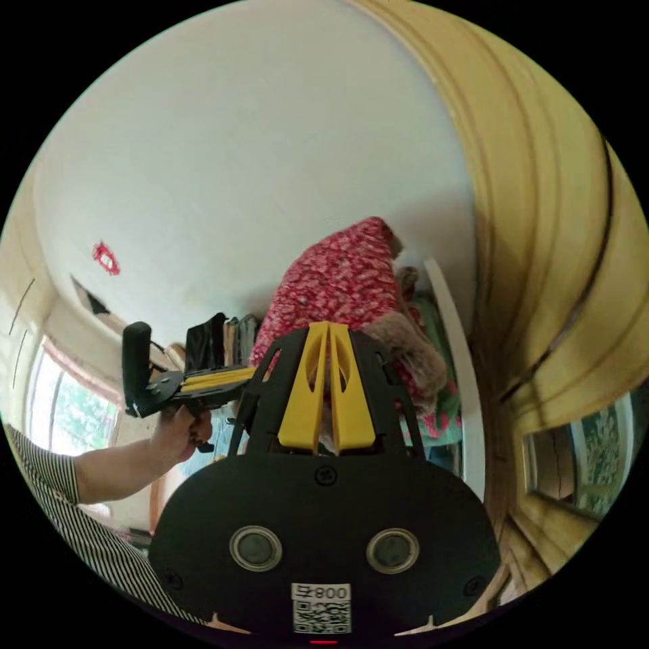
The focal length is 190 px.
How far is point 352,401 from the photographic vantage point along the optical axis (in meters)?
0.072

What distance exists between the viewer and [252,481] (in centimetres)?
4.1

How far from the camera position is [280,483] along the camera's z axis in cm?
4.2

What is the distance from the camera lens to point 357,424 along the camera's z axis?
0.213 ft

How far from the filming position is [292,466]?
46mm

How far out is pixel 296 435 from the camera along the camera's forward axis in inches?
2.37

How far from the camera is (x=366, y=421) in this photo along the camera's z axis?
2.60 inches

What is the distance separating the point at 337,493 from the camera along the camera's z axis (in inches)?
1.58

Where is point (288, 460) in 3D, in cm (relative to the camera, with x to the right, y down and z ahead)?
(-1.1, 3.8, 4.8)

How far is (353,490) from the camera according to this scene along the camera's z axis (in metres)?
0.041
